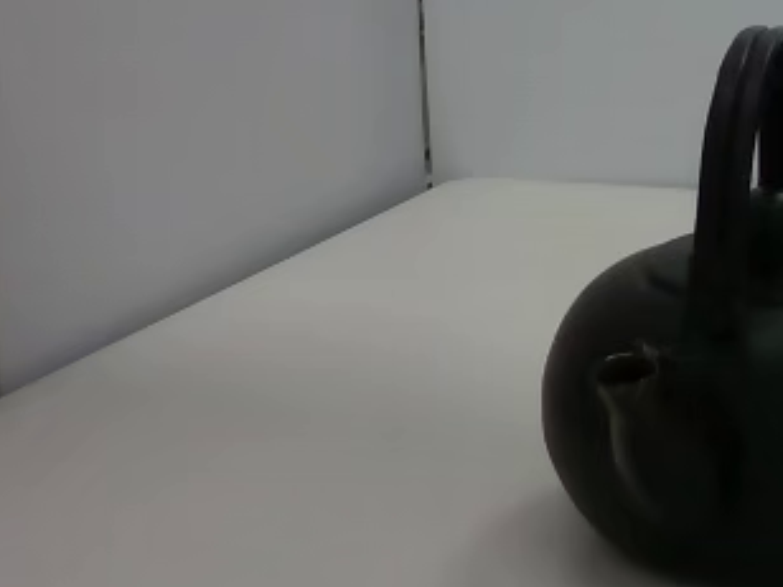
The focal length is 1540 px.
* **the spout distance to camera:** 40.5cm
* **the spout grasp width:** 3.1cm
